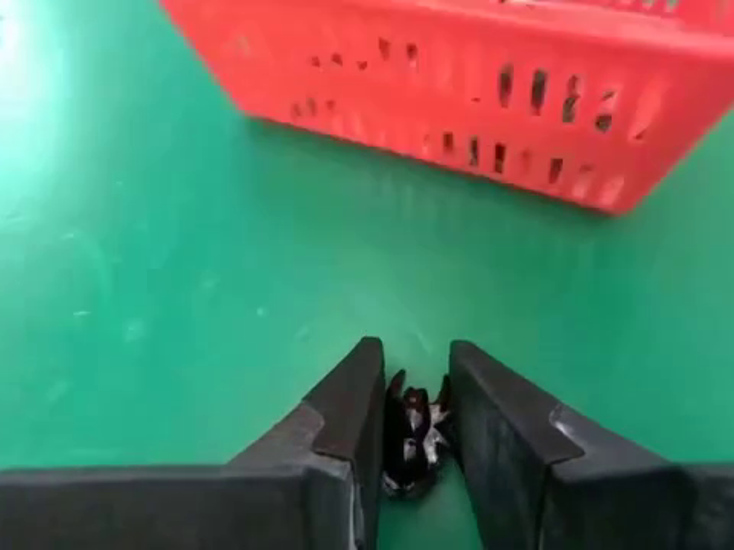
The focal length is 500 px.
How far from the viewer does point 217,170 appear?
0.155 meters

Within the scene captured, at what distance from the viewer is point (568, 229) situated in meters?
0.131

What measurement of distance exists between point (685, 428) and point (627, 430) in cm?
1.2

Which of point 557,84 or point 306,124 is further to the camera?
point 306,124

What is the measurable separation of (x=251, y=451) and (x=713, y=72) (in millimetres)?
92

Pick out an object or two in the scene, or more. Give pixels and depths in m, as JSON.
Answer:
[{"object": "small black plastic spider", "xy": [412, 436], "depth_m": 0.103}]

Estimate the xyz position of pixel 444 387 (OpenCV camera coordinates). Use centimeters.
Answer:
(1.8, 2.5, 11.2)

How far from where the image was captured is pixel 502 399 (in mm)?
76

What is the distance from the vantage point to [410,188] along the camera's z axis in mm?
143

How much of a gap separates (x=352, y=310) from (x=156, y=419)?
0.054 meters

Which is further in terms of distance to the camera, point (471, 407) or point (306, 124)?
point (306, 124)

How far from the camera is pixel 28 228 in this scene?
0.152m

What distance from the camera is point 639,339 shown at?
114 millimetres

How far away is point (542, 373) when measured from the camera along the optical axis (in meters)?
0.113

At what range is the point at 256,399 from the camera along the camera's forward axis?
4.64 inches

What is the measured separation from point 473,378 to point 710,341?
6.6cm

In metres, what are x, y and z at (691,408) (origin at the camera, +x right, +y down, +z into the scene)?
(0.070, 0.029, 0.105)

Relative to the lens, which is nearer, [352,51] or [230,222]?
[352,51]
